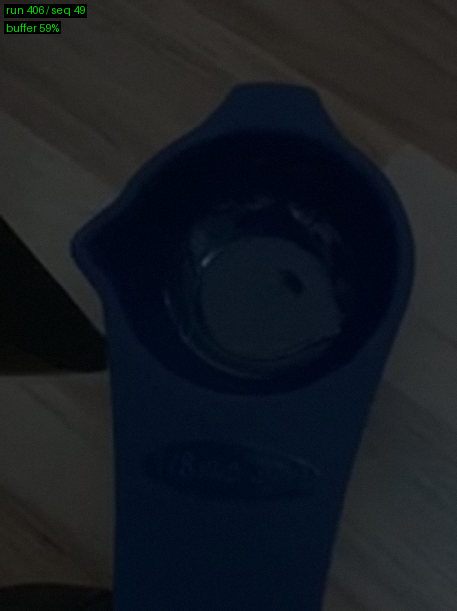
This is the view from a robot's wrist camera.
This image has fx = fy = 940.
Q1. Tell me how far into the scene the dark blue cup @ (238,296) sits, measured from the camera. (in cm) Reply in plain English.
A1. Roughly 17.7 cm from the viewpoint.

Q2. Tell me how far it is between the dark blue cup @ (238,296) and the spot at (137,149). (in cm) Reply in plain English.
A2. My estimate is 4.2 cm.

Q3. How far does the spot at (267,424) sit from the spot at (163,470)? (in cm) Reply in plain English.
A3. Just about 1.9 cm.

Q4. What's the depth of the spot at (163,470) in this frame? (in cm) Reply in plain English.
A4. The camera is 15.1 cm from the spot at (163,470).

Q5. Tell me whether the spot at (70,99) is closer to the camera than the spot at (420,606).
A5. No

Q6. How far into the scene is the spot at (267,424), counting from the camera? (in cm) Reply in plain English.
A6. The depth is 15.2 cm.

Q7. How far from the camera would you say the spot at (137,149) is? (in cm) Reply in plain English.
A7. Around 19.8 cm.

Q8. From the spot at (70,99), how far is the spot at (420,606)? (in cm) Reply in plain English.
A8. roughly 12.5 cm

